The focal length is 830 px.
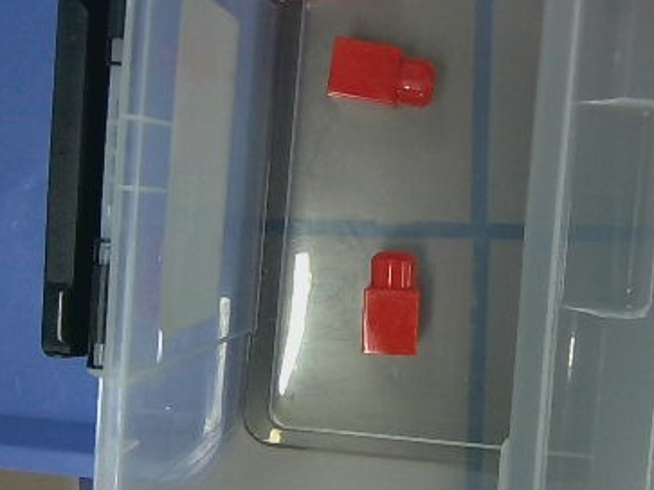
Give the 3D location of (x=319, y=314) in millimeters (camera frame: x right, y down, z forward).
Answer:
(-4, 40, 477)

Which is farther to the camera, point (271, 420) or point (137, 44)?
point (271, 420)

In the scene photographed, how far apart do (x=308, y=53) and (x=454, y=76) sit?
0.081 metres

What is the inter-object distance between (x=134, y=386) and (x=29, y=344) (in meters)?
0.231

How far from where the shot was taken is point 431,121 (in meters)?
0.463

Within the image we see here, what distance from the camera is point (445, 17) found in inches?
18.01

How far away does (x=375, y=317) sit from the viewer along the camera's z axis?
0.459 metres

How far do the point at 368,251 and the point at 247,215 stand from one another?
0.229 ft

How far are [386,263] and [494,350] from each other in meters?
0.080

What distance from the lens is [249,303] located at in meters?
0.473

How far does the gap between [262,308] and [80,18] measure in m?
0.199

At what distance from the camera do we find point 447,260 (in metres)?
0.467

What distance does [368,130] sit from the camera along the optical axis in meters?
0.467

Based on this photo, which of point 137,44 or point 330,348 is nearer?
point 137,44

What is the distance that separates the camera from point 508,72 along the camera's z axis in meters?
0.455

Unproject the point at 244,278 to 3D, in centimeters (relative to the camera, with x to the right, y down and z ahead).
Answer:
(-4.5, 1.8, 46.3)

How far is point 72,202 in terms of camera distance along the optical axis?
337 millimetres

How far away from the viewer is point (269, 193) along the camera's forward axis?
1.558ft

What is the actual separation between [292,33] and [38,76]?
0.151m

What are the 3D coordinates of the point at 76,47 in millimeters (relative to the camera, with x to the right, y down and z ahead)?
(-95, -75, 334)

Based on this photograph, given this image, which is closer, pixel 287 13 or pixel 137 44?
pixel 137 44
